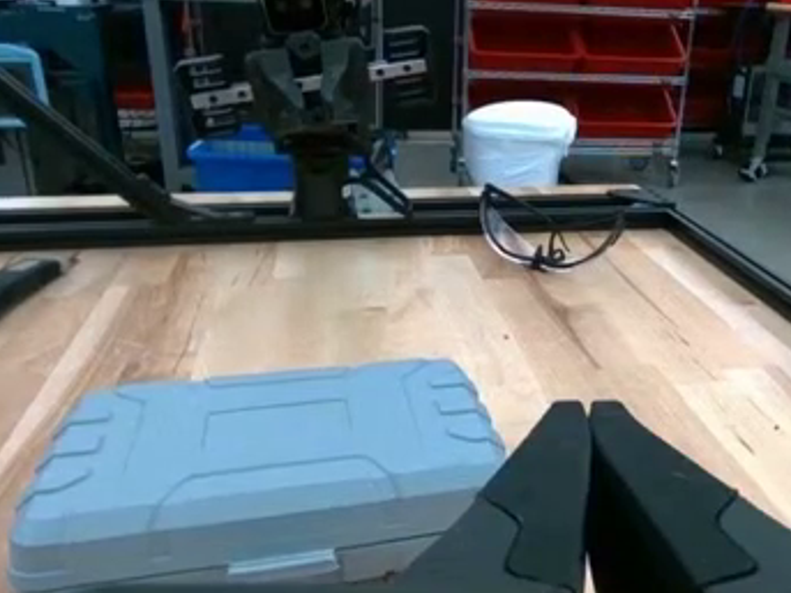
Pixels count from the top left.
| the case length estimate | 19.9 cm |
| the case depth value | 32.8 cm |
